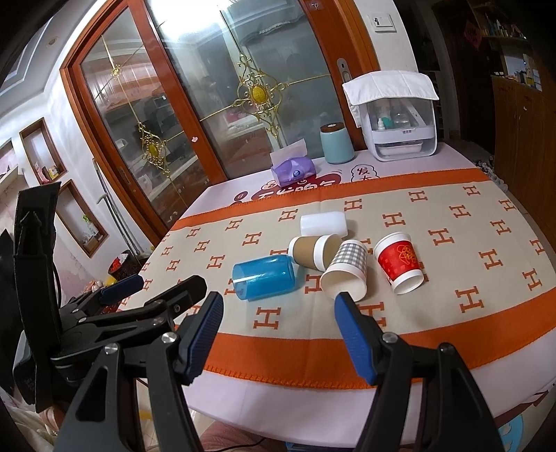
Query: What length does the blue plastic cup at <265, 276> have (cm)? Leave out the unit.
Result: 10.9
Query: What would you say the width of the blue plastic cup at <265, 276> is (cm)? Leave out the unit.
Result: 6.9
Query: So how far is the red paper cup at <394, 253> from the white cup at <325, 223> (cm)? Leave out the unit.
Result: 15.2
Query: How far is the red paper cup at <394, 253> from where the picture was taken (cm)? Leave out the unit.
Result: 27.9
